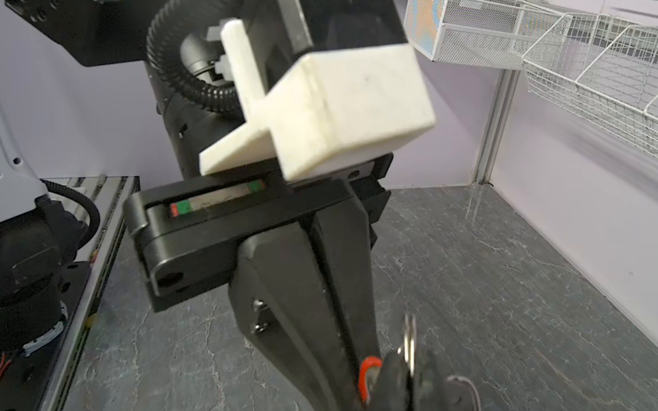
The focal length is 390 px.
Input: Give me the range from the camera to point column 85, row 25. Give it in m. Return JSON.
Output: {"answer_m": 0.197}
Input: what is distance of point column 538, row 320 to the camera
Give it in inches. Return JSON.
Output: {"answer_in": 21.2}
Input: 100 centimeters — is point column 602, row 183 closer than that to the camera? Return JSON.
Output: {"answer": true}
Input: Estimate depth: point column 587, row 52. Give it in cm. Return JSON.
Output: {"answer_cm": 58.6}
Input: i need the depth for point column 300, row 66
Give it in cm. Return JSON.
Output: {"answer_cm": 7.6}
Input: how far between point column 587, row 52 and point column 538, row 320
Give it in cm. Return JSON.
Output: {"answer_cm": 43.4}
